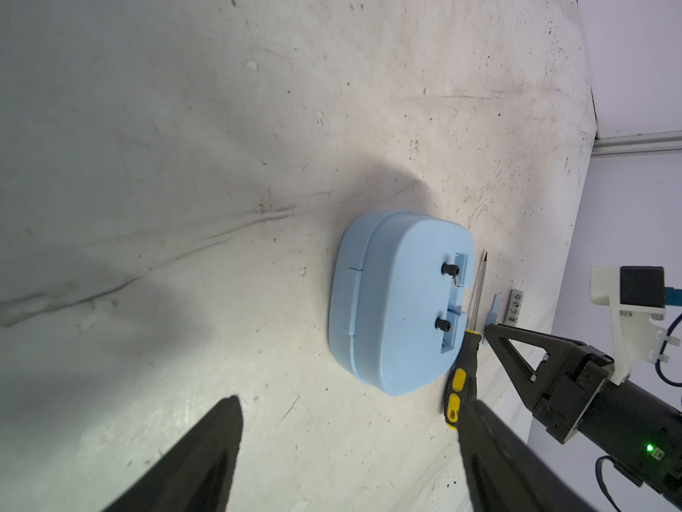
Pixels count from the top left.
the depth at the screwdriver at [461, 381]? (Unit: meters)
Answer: ~0.258 m.
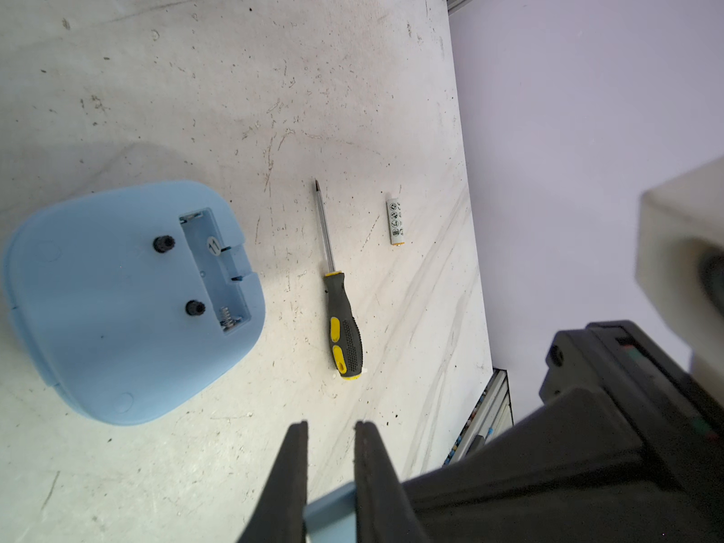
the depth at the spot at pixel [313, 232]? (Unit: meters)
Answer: ~0.254 m.
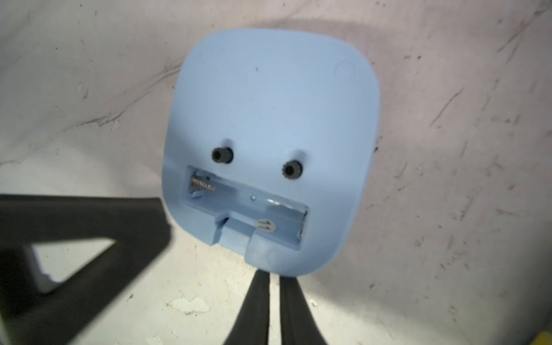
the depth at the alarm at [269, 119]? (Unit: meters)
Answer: ~0.075 m.
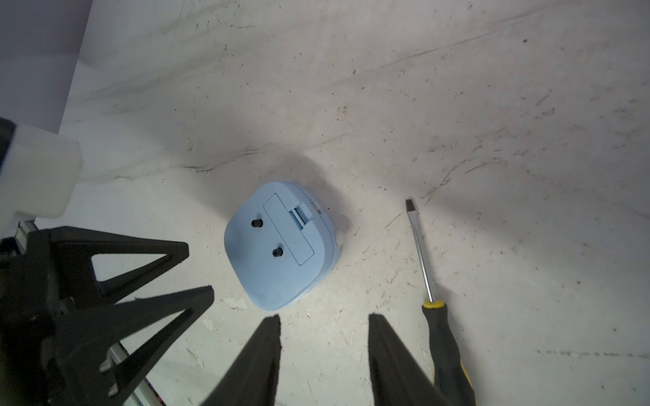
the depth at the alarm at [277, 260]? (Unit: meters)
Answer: ~0.188 m.
